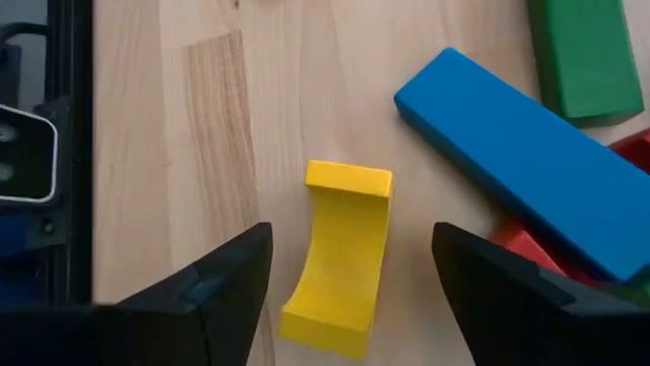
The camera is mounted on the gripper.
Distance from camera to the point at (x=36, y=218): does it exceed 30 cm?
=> no
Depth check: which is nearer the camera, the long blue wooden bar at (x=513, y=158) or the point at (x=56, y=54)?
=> long blue wooden bar at (x=513, y=158)
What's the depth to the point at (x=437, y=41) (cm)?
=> 14.2
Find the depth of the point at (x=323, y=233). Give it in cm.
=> 12.4
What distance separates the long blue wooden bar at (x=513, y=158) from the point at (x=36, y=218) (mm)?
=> 217
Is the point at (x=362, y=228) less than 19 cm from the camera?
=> yes
